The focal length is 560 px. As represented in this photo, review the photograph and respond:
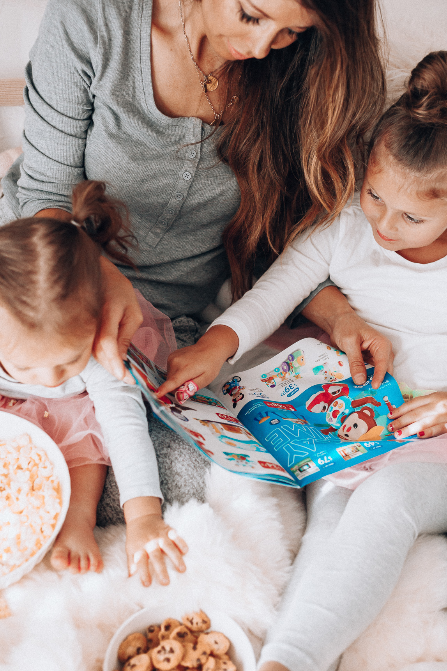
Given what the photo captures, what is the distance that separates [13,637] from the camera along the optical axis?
2.30 ft

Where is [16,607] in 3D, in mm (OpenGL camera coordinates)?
(-263, -345, -721)

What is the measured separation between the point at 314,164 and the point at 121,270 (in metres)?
0.40

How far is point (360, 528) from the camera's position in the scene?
79 cm

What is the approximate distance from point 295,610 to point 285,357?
1.54ft

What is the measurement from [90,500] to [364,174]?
76 cm

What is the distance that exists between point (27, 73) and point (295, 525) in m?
0.86

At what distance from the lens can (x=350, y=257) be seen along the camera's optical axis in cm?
113

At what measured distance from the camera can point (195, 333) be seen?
114 cm

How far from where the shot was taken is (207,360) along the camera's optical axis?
94 centimetres

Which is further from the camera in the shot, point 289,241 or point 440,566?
point 289,241

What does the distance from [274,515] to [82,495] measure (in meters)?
0.29

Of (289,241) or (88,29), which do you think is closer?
(88,29)

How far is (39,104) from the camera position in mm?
913

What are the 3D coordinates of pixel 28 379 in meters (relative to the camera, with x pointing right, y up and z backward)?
(-0.27, -0.06, -0.78)

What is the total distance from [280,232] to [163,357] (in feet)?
1.18

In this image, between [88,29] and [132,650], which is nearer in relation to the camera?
[132,650]

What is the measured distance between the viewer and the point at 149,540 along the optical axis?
0.78 metres

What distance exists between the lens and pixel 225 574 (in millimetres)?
750

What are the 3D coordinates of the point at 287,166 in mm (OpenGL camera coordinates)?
(119, 317, -1035)

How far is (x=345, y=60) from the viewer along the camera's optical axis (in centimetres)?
81

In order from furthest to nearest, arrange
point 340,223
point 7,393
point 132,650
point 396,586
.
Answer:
point 340,223 → point 7,393 → point 396,586 → point 132,650

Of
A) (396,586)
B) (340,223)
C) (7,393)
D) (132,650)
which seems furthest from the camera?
(340,223)
